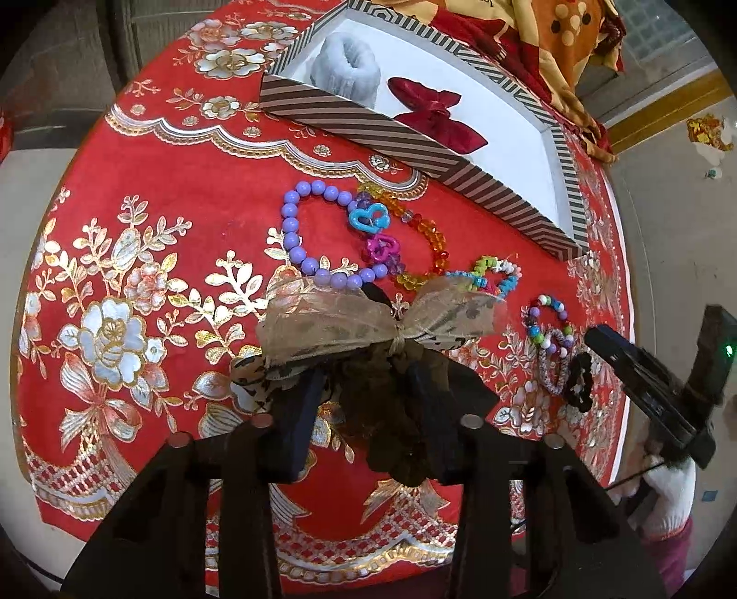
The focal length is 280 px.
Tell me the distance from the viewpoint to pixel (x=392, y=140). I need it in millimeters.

I'd say 172 millimeters.

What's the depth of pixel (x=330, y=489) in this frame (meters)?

Looks like 0.142 meters.

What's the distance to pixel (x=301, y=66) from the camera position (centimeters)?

That's 17.7 centimeters.

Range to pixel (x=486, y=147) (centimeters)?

Approximately 23.9 centimeters.

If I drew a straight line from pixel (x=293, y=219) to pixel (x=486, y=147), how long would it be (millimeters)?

About 215 millimeters apart.

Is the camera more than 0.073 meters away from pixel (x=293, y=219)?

yes

